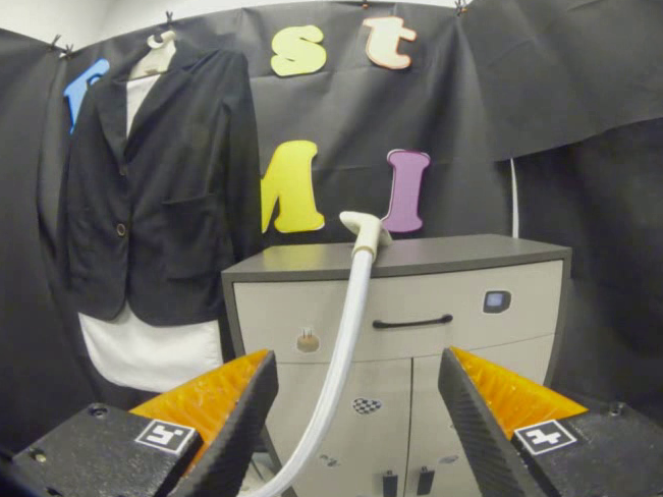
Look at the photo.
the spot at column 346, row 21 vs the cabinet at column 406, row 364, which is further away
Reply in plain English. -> Of the spot at column 346, row 21 and the cabinet at column 406, row 364, the more remote from the camera is the spot at column 346, row 21.
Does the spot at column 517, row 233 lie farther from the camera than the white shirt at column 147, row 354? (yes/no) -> Yes
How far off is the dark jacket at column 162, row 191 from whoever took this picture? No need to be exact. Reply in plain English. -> The camera's distance to the dark jacket at column 162, row 191 comes out to 53 cm.
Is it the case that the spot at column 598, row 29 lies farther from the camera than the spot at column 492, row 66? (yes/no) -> No
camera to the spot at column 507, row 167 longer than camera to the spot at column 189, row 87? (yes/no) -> Yes
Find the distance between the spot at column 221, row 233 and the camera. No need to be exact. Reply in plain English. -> As far as I can tell, the spot at column 221, row 233 is 55 cm from the camera.
